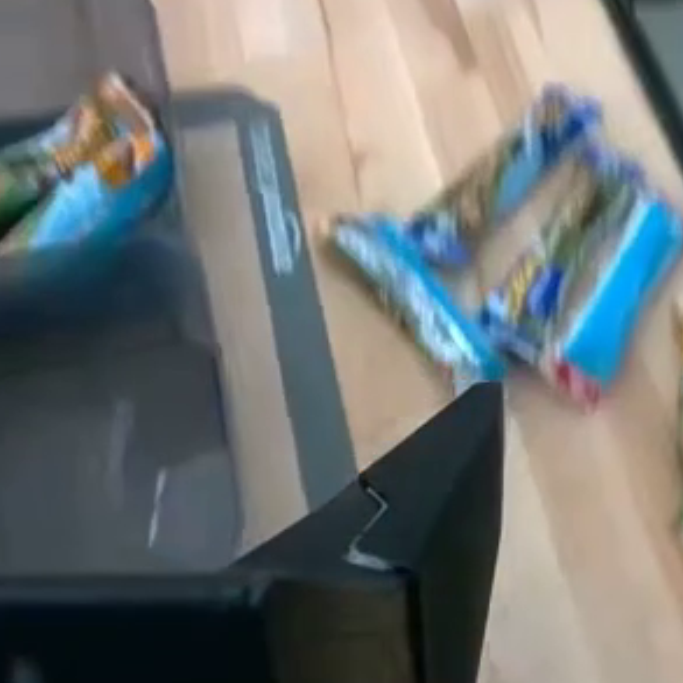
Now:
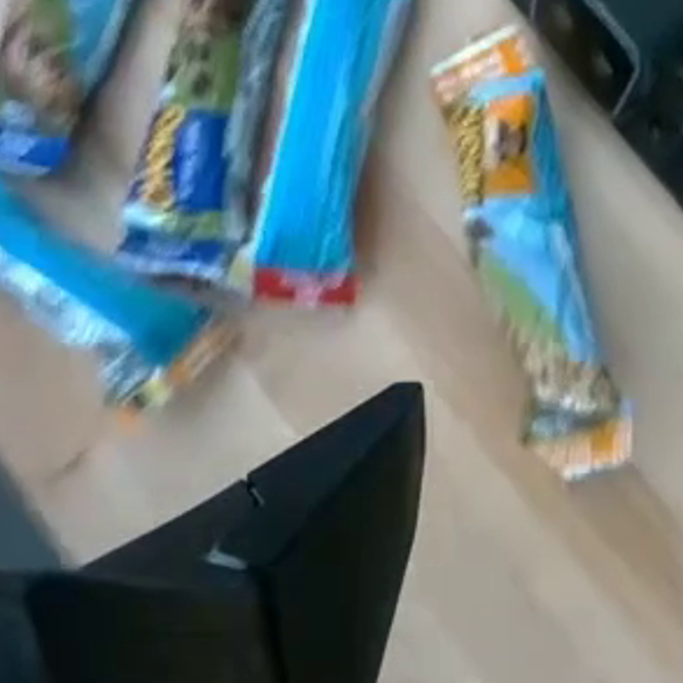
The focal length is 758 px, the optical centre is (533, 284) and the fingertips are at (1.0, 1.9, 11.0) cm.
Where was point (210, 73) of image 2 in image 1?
[563, 247]
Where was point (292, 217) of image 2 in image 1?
[590, 340]
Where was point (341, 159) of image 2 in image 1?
[625, 320]
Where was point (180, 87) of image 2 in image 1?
[548, 248]
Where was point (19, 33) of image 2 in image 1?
[467, 188]
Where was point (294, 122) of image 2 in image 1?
[601, 292]
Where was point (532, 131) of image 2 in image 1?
out of view
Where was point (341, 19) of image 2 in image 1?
[644, 251]
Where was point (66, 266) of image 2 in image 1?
[455, 315]
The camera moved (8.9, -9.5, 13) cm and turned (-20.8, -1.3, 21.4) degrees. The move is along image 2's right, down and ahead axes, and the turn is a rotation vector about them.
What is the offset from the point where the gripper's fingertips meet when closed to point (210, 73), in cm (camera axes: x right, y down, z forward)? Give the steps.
In image 1: (563, 247)
Lens distortion: small
Corrected for the turn = (563, 247) rotated by (20.8, 1.3, -21.4) degrees = (512, -53)
Parallax in x = 512 - 210 = 302 px
Pixels from centre = 512 - 533 = -21 px
Depth = (focal length * move right - pixels from centre * move ahead) / parallax = (758 * 8.9 - (-21) * 13) / 302 = (6746.2 - (-273)) / 302 = 7019.2 / 302 = 23.2 cm
Right of the camera = (x - centre x) * depth / focal length = (210 - 533) * 23.2 / 758 = -9.9 cm
Down from the camera = (y - centre y) * depth / focal length = (73 - 284) * 23.2 / 758 = -6.5 cm
From the fingertips = (right, down, depth) - fingertips = (-9.9, -6.5, 23.2) - (1.0, 1.9, 11.0) = (-10.9, -8.4, 12.2) cm
Would closing now pinch that exact spot? no
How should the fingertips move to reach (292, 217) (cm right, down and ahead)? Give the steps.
In image 1: (590, 340)
Lens distortion: small
Corrected for the turn = (590, 340) rotated by (20.8, 1.3, -21.4) degrees = (574, 35)
Parallax in x = 574 - 292 = 282 px
Pixels from centre = 574 - 533 = 41 px
Depth = (focal length * move right - pixels from centre * move ahead) / parallax = (758 * 8.9 - 41 * 13) / 282 = (6746.2 - 533) / 282 = 6213.2 / 282 = 22.0 cm
Right of the camera = (x - centre x) * depth / focal length = (292 - 533) * 22.0 / 758 = -7.0 cm
Down from the camera = (y - centre y) * depth / focal length = (217 - 284) * 22.0 / 758 = -1.9 cm
From the fingertips = (right, down, depth) - fingertips = (-7.0, -1.9, 22.0) - (1.0, 1.9, 11.0) = (-8.0, -3.8, 11.0) cm
Would closing now pinch that exact spot? no
